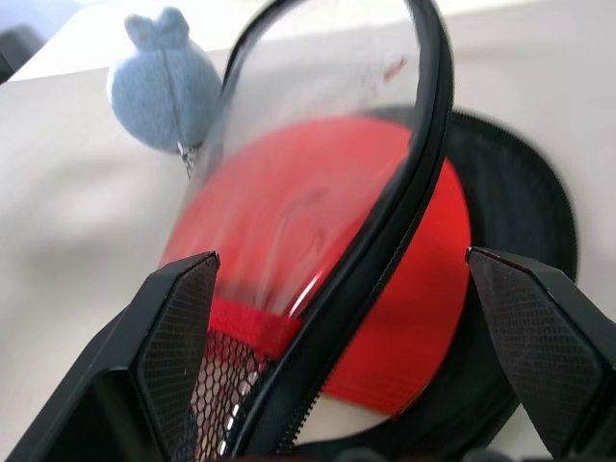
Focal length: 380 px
Prompt: Is the camera closer to the spot at pixel 545,318 than to the spot at pixel 480,281? Write 1 for yes and 0 for no.
Response: 1

Prompt: How far would I have to move to get from the spot at pixel 360,245 to the spot at pixel 407,420 in a straight line? Measure in millimeters. Tell me briefly.
Response: approx 84 millimetres

Prompt: Which object lies further away from the lens, the spot at pixel 360,245 or the spot at pixel 528,276? Tell me briefly.
Response: The spot at pixel 360,245 is further.

Prompt: How much distance lies between the spot at pixel 545,318 and the spot at pixel 528,276, point to point? Measure in millimeters. Tell me briefly.
Response: Roughly 9 millimetres.

Prompt: Which is nearer in depth, the spot at pixel 555,231 or the spot at pixel 407,420? Tell me briefly.
Response: The closer one is the spot at pixel 407,420.

Prompt: Distance from the spot at pixel 494,281 to the spot at pixel 480,281? Measure in millimeters. Tell me briefly.
Response: Just about 7 millimetres.

Prompt: I want to know how far the spot at pixel 494,281 is from the camera. Measure in millimeters. Tell me briefly.
Response: Approximately 92 millimetres.

